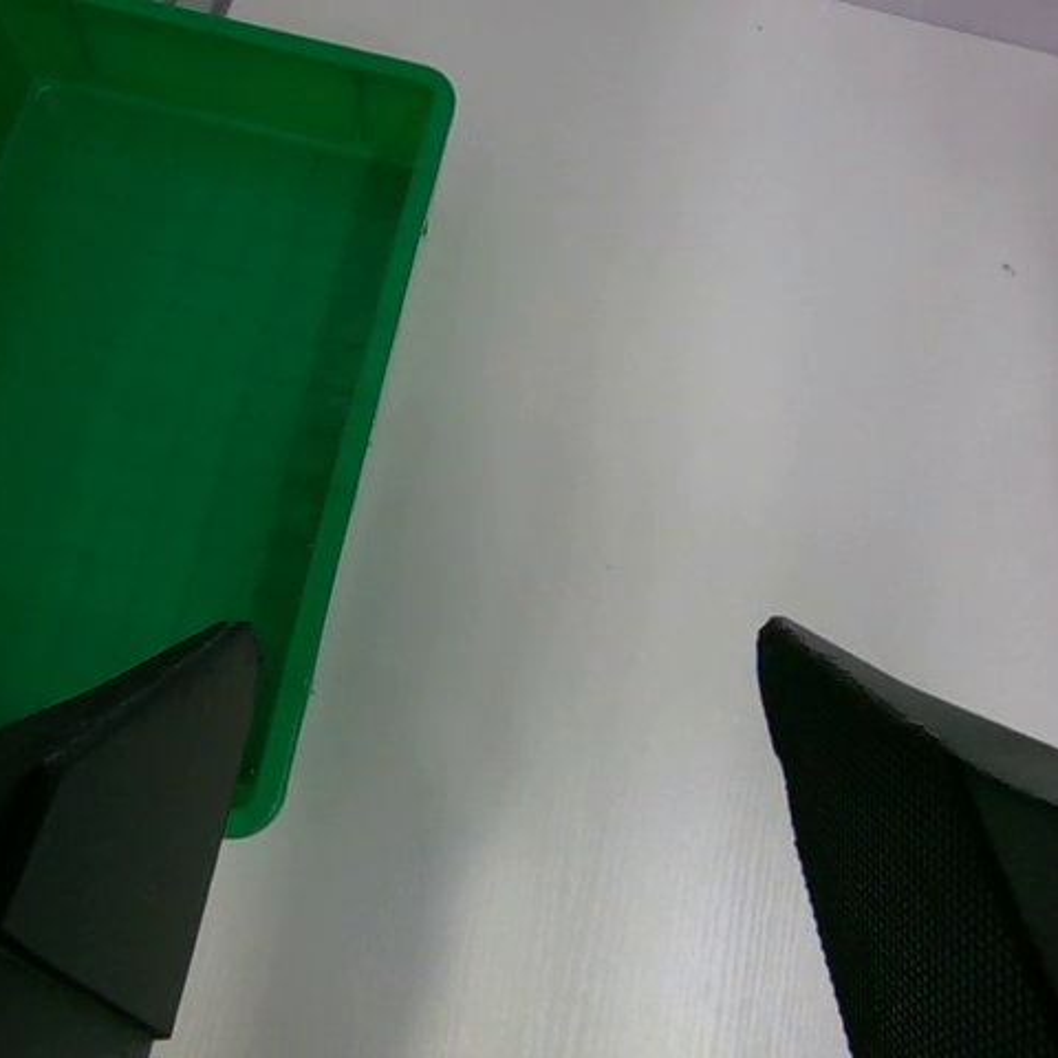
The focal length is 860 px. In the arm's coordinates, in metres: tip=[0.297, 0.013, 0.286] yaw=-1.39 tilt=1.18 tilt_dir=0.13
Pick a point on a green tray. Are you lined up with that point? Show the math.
Green tray: pixel (82, 369)
Where the gripper would land if lowered vertically: (435, 741)
Offset right in the image ≈ -0.183 m
Offset up in the image ≈ 0.178 m
Image right, in the arm's axes = (cos(yaw), sin(yaw)) = (cos(-1.39), sin(-1.39)) = (0.180, -0.984)
Image up, in the arm's axes = (-sin(yaw), cos(yaw)) = (0.984, 0.180)
Move = offset right × image right + offset up × image up = -0.183 × (0.180, -0.984) + 0.178 × (0.984, 0.180) = (0.142, 0.212) m
New position = tip + move = (0.297, 0.013) + (0.142, 0.212) = (0.439, 0.225) m
Length of the move = √(0.142² + 0.212²) = 0.255 m
Lined up (within 0.02 m)? 0.255 ≥ 0.02, so no
